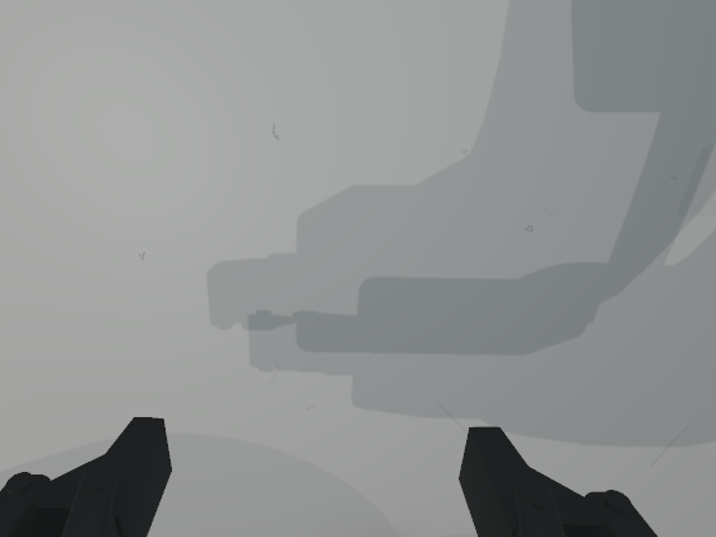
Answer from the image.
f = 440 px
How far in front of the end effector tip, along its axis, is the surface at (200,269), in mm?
About 56 millimeters.
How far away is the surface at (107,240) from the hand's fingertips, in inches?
I'd put it at 3.8 inches.
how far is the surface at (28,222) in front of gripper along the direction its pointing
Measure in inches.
Around 2.2 inches forward.
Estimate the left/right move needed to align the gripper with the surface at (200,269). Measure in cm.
My estimate is 4.1 centimeters left.
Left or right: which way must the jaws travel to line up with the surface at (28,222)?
Looks like left.
